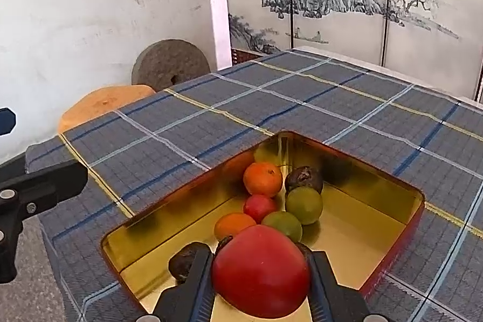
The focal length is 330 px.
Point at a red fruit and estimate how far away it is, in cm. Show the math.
Pixel: (261, 272)
Endpoints: (226, 244), (301, 304)
Size in the image = √((301 - 226)² + (304 - 244)²) = 96 px
Actual size ≈ 3.2 cm
Depth = focal length · actual size / size in the image = 330 · 3.2 / 96 = 11.0 cm
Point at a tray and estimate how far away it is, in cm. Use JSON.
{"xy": [371, 212], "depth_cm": 32.3}
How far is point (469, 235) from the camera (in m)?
0.29
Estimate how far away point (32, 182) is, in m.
0.12
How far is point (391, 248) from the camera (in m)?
0.23
